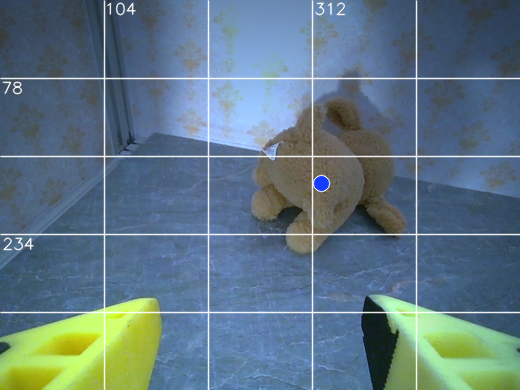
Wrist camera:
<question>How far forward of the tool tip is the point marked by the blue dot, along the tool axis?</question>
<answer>263 mm.</answer>
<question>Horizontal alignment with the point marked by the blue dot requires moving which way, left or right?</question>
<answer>Right.</answer>
